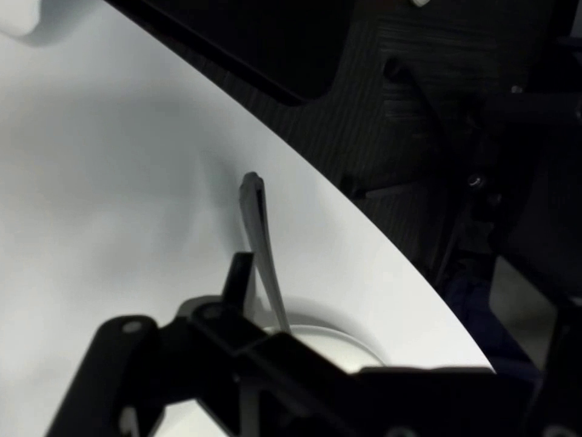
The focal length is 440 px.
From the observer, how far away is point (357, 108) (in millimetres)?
1166

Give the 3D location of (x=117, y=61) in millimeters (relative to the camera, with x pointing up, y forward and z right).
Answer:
(62, 175, -68)

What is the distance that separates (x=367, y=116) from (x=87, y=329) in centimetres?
109.6

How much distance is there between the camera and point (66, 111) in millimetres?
166

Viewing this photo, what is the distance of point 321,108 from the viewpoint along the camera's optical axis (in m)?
1.10

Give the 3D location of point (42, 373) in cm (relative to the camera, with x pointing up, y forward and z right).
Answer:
(-5.8, 16.5, -9.3)

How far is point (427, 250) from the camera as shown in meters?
1.33

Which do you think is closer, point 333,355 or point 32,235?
point 32,235

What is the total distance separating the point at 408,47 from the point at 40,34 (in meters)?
1.25

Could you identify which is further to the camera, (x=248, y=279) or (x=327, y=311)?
(x=327, y=311)

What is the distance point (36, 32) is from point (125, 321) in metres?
0.12

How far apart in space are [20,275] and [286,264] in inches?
4.50

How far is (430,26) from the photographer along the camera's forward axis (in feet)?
4.29

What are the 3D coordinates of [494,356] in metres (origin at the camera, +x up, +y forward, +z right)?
(-0.373, 1.202, 0.549)

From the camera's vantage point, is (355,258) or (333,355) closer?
(333,355)

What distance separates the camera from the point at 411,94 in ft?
4.18

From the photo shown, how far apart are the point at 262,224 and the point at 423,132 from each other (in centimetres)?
120.4

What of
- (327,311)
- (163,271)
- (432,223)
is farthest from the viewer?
(432,223)

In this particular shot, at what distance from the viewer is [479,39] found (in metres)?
1.45

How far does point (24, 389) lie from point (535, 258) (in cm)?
91.4

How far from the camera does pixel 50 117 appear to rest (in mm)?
163

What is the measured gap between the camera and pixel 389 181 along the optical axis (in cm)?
123.5

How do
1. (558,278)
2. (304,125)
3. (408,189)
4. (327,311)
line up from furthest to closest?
(408,189) → (304,125) → (558,278) → (327,311)
